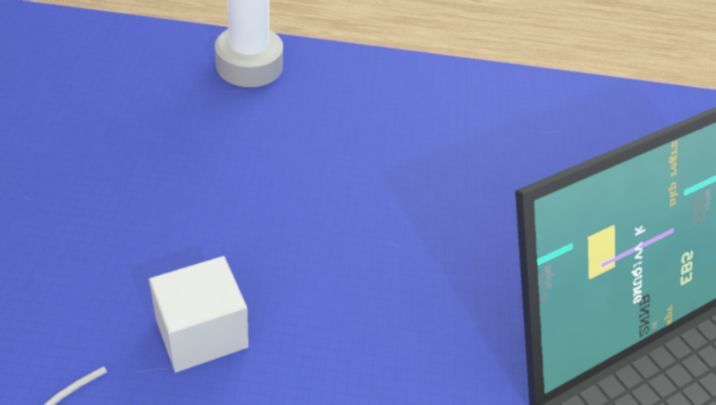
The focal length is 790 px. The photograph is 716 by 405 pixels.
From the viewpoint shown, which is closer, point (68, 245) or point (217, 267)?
point (217, 267)

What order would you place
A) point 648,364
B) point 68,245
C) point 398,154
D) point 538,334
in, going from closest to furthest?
point 538,334 → point 648,364 → point 68,245 → point 398,154

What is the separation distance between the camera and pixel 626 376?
2.074 feet

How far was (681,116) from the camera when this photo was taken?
2.877ft

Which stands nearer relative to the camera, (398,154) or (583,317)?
(583,317)

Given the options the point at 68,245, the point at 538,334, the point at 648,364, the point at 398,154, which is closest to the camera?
the point at 538,334

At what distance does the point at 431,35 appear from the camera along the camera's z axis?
7.966ft

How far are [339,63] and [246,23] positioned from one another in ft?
0.424

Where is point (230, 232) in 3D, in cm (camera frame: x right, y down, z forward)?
(-11.4, 2.7, 71.1)

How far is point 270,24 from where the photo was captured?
2396mm

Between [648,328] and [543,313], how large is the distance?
0.417ft

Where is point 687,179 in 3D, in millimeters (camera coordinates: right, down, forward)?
(255, -18, 612)

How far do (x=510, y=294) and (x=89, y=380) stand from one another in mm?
354

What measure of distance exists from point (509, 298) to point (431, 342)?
8.6 centimetres

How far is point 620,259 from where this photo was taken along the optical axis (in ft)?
1.972

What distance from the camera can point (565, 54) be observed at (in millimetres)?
2425

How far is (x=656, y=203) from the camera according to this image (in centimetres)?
60.2

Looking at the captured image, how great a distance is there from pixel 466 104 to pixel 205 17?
1699mm

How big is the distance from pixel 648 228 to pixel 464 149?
245 mm

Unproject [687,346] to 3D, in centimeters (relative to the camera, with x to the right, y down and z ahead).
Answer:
(27.5, 12.0, 65.8)

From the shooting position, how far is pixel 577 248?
22.54 inches

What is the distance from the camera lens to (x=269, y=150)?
0.784 m
